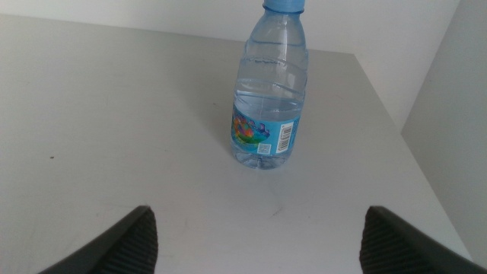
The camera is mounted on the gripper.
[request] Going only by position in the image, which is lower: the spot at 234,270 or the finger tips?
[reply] The spot at 234,270 is lower in the image.
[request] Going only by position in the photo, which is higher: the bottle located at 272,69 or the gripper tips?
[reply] In the photo, the bottle located at 272,69 appears higher than the gripper tips.
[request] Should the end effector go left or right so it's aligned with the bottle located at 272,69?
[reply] From what I can see, right.
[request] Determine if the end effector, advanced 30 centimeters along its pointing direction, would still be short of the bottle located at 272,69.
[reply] no
